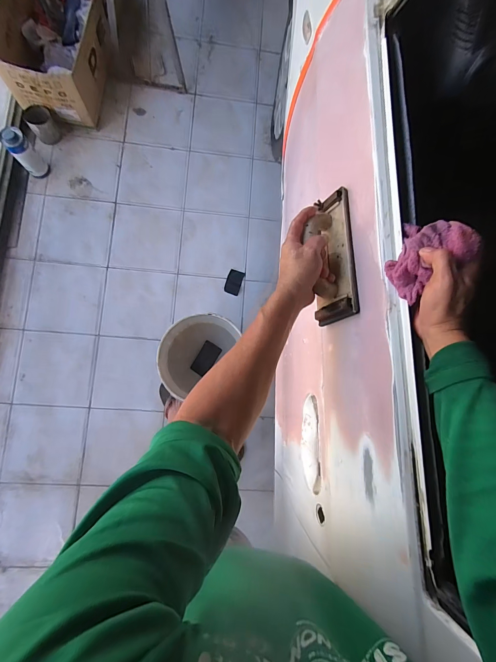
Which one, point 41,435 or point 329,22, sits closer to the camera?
point 329,22

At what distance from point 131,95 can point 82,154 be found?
0.384 metres

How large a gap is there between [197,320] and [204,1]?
174.5 cm

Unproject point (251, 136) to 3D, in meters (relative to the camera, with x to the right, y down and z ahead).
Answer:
(0.016, -0.947, 1.506)

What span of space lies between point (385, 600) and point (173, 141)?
5.627 ft

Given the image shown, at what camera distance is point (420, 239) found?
391 millimetres

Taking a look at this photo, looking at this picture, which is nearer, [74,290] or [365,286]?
[365,286]

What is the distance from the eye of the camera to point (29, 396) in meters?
1.335

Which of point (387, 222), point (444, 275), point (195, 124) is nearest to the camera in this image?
point (444, 275)

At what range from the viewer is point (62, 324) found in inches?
52.76

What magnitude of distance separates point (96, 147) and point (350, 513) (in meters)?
1.697

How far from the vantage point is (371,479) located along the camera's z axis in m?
0.413

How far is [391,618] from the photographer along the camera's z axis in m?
0.367

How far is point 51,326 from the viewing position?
4.386 ft

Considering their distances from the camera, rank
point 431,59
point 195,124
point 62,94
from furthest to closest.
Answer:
1. point 195,124
2. point 62,94
3. point 431,59

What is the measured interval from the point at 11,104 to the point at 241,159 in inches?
40.40

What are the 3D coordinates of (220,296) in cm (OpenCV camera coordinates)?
(-12.5, -15.5, 139.4)

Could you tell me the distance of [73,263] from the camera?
134.3cm

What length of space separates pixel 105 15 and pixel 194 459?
71.33 inches

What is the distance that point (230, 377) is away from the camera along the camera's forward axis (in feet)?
1.231

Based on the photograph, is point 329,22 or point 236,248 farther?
point 236,248

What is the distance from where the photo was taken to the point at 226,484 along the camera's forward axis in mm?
294

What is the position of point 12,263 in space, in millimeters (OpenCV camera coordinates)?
(-1003, -290, 1321)
